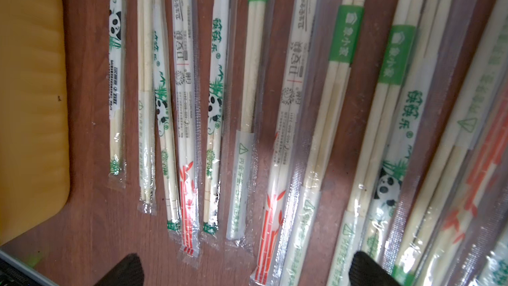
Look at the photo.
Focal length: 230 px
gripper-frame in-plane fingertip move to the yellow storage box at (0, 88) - 7 in left, 2 in up
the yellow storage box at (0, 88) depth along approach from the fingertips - 3 in
